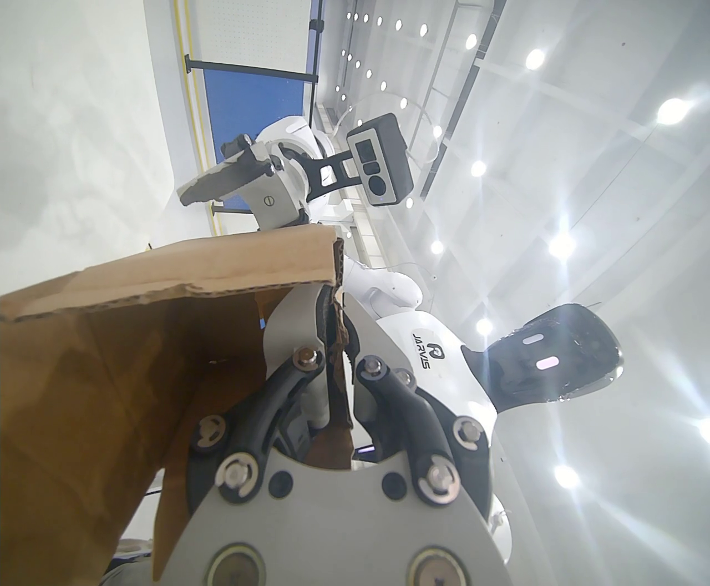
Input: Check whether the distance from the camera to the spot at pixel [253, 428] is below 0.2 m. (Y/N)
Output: Y
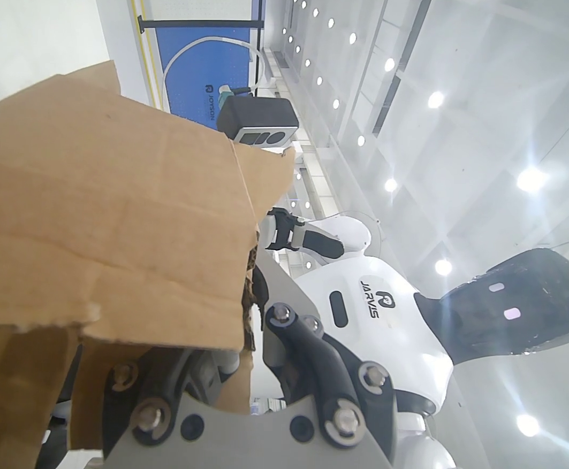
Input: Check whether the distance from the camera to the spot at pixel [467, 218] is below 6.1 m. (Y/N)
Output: Y
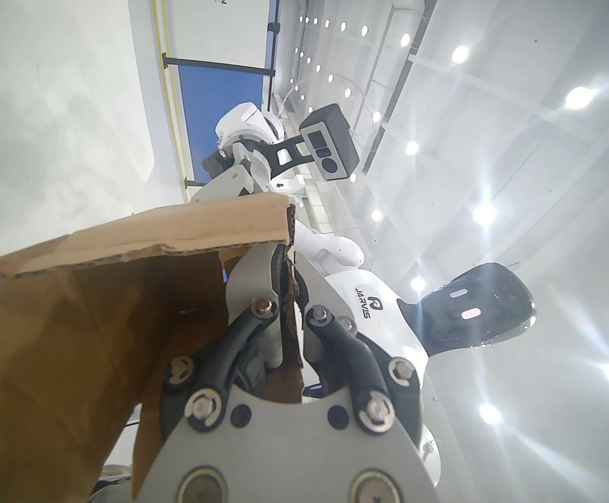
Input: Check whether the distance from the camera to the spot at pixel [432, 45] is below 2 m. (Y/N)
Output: N
